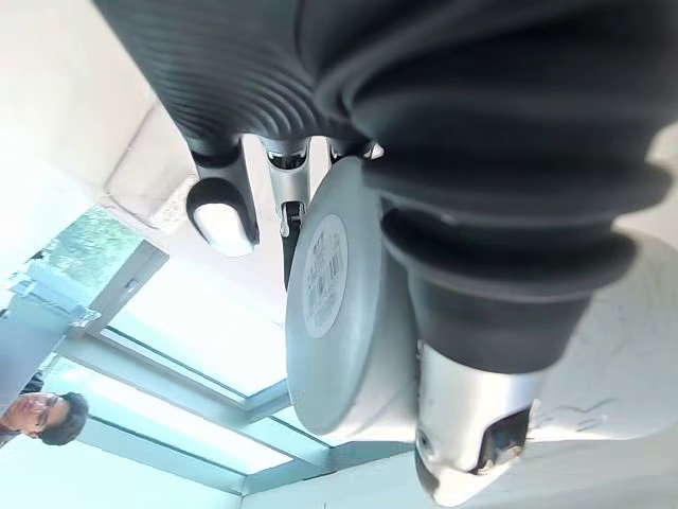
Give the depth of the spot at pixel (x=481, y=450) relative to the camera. I'd estimate 77 mm.
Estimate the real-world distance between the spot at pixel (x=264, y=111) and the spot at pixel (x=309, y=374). Best guess: 73 mm.
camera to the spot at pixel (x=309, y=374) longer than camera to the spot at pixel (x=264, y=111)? Yes
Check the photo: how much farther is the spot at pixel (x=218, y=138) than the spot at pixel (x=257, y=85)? 25 mm.
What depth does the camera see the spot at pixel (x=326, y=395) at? Looks like 87 mm.
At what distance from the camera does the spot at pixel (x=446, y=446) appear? Roughly 80 mm from the viewpoint.
